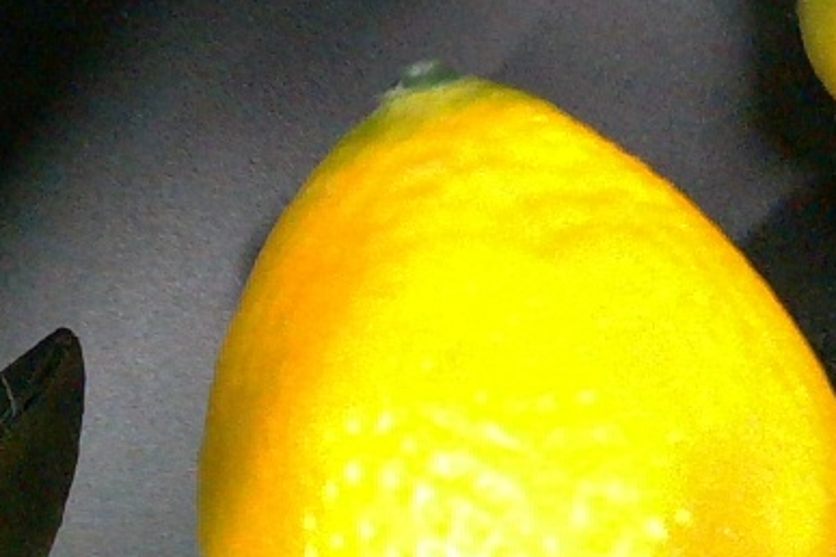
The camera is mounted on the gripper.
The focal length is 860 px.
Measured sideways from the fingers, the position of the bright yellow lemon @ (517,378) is 3 mm right.
